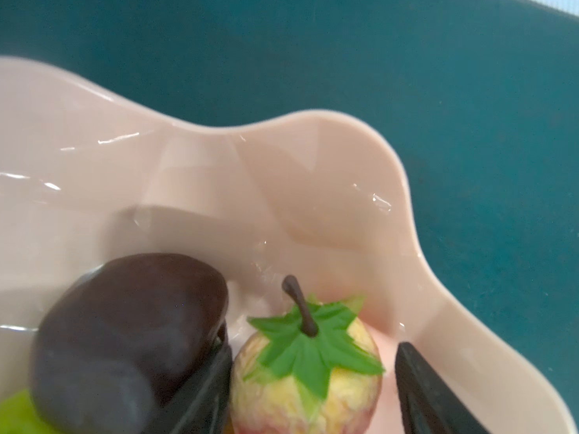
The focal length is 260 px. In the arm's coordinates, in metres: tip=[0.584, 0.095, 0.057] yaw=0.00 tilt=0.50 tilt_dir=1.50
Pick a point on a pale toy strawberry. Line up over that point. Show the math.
Pale toy strawberry: at (306, 385)
Where the gripper would land: (312, 366)
Error right in the picture ≈ -0.003 m
Error up in the picture ≈ 0.008 m, ignoring height (the point only appears below the landing spot because of the viewpoint)
Picture right, in the arm's axes = (cos(yaw), sin(yaw)) = (cos(0.00), sin(0.00)) = (1.000, 0.000)
Picture up, in the arm's axes = (-sin(yaw), cos(yaw)) = (0.000, 1.000)
Move = error right * picture right + error up * picture up = -0.003 * (1.000, 0.000) + 0.008 * (0.000, 1.000) = (-0.003, 0.008) m
Target = tip + move = (0.584, 0.095) + (-0.003, 0.008) = (0.581, 0.103) m
Length of the move = sqrt((-0.003)^2 + 0.008^2) = 0.009 m
Lined up before moving (within 0.02 m)? 0.009 < 0.02, so yes
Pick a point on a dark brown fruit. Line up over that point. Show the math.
Dark brown fruit: at (124, 334)
Where the gripper would land: (312, 366)
Error right in the picture ≈ -0.057 m
Error up in the picture ≈ 0.017 m
Picture right, in the arm's axes = (cos(yaw), sin(yaw)) = (cos(0.00), sin(0.00)) = (1.000, 0.000)
Picture up, in the arm's axes = (-sin(yaw), cos(yaw)) = (0.000, 1.000)
Move = error right * picture right + error up * picture up = -0.057 * (1.000, 0.000) + 0.017 * (0.000, 1.000) = (-0.057, 0.017) m
Target = tip + move = (0.584, 0.095) + (-0.057, 0.017) = (0.527, 0.112) m
Length of the move = sqrt((-0.057)^2 + 0.017^2) = 0.059 m
Lined up before moving (within 0.02 m)? 0.059 >= 0.02, so no
